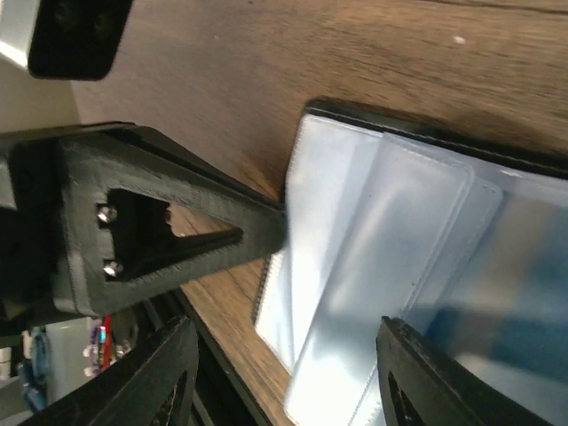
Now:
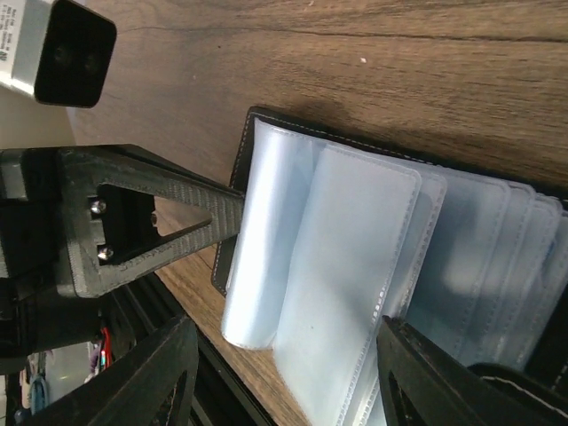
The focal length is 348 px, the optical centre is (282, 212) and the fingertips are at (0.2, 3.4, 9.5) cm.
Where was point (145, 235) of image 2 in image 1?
[158, 236]
